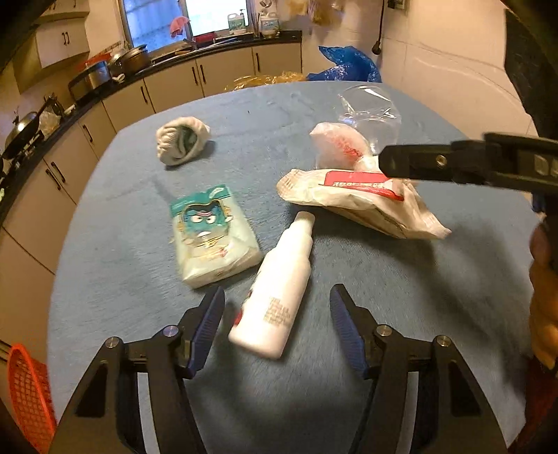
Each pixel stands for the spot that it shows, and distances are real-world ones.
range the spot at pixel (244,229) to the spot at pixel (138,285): 0.098 m
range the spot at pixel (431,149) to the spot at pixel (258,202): 0.138 m
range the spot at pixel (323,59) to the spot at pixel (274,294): 1.297 m
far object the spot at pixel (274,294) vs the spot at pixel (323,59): The spot at pixel (323,59)
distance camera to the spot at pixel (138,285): 0.139 m
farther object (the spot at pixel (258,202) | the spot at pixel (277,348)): The spot at pixel (258,202)
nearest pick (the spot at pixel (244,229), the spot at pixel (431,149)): The spot at pixel (431,149)
